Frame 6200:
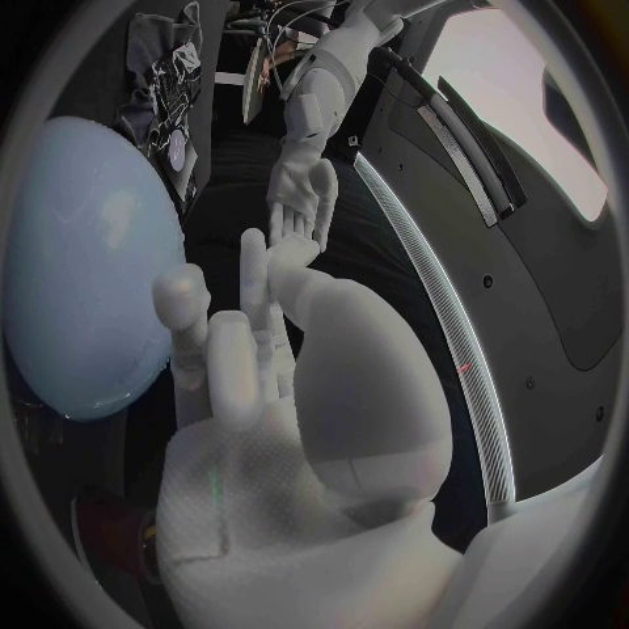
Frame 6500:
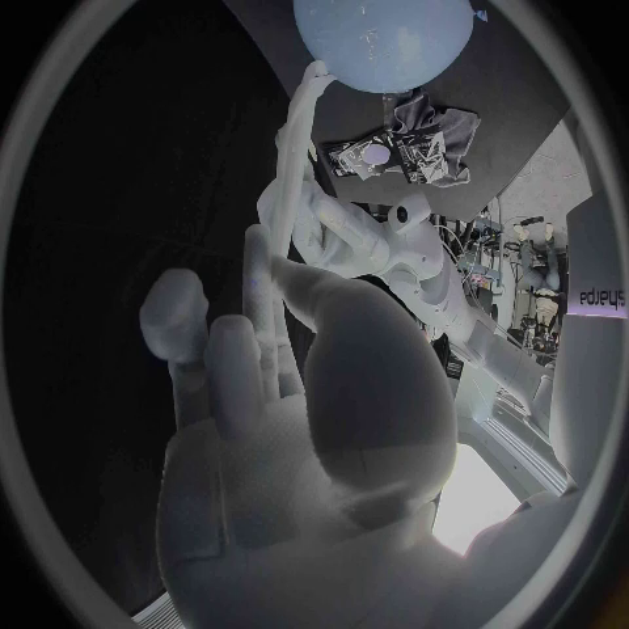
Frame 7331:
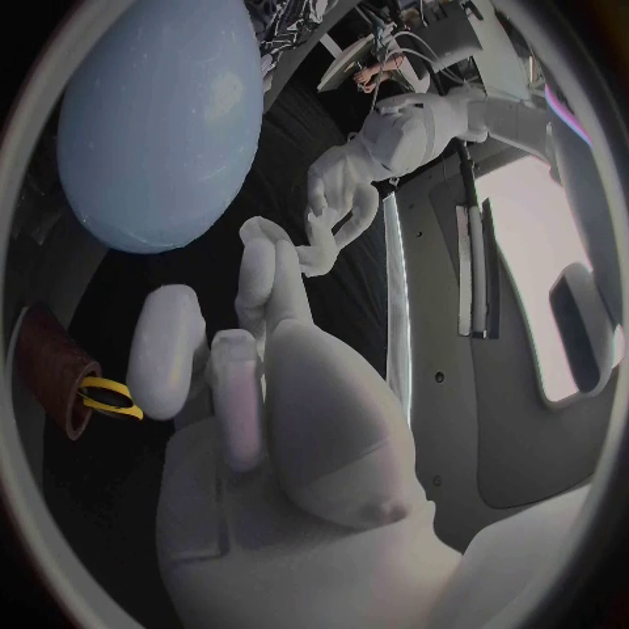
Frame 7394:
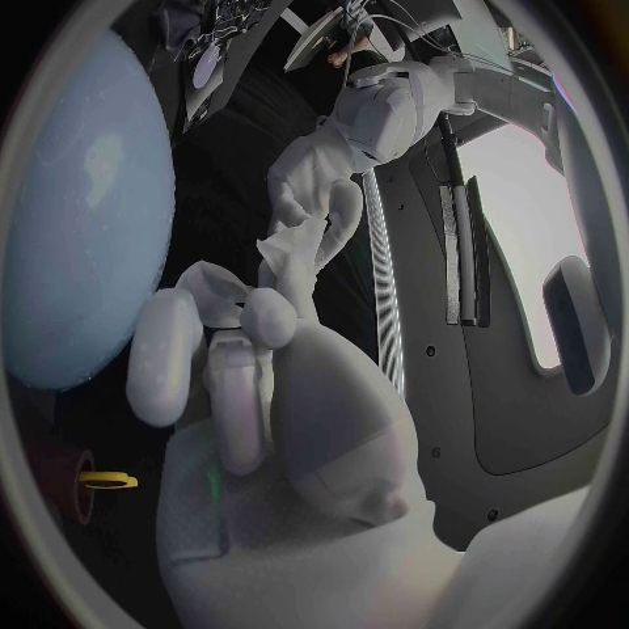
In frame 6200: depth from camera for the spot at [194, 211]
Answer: 0.87 meters
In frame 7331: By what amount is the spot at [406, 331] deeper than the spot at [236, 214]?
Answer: 0.80 meters
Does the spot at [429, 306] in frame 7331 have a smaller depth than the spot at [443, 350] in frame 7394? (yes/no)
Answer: no
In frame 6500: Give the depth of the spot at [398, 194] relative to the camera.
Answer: 0.57 meters
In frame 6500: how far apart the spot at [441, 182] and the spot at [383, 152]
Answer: 0.20 meters
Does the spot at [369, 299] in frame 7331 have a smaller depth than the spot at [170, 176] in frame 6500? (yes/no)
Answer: no
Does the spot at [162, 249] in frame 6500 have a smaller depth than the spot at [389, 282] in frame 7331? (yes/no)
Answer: yes
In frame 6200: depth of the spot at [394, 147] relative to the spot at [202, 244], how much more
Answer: 0.86 meters
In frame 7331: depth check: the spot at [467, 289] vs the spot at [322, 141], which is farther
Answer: the spot at [322, 141]
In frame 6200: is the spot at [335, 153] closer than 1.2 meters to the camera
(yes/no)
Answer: no
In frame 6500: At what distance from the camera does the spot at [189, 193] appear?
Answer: 0.40 meters
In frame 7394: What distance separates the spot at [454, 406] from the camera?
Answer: 0.94 meters
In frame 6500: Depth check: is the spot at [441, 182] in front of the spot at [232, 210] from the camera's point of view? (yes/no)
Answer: yes
